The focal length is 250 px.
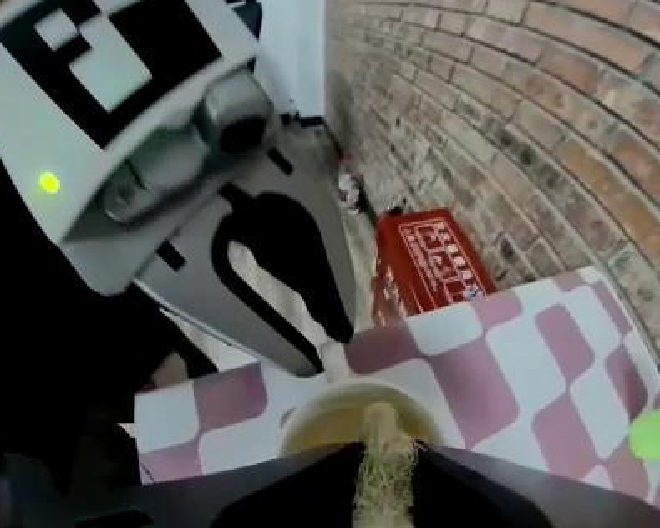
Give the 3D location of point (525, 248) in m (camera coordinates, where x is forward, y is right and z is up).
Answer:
(0.421, 0.387, 0.050)

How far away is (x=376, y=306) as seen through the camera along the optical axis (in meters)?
0.920

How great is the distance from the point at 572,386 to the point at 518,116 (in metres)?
0.483

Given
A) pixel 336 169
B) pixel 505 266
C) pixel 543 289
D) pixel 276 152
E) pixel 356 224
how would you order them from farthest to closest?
1. pixel 336 169
2. pixel 356 224
3. pixel 505 266
4. pixel 543 289
5. pixel 276 152

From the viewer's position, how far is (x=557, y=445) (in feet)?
0.436

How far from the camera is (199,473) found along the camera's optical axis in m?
0.160

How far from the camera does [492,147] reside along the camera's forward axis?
47.3 centimetres

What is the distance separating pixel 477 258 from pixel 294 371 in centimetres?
58.3

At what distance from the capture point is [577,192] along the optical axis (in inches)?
11.45

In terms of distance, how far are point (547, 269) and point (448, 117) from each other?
473mm

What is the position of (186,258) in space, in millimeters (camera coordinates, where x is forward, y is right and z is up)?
(94, -54, 4)

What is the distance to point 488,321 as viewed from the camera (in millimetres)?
223

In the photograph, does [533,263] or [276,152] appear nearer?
[276,152]

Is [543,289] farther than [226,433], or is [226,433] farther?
[543,289]

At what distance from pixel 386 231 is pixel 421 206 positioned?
0.285m

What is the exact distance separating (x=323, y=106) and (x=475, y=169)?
2047 mm

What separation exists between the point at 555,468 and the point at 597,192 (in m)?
0.389

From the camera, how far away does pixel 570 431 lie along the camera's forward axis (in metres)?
0.137

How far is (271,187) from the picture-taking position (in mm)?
119

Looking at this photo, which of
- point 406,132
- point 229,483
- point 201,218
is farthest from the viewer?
point 406,132

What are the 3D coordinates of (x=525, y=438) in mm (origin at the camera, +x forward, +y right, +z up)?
(145, 170, -150)

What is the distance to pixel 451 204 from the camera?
0.664 meters
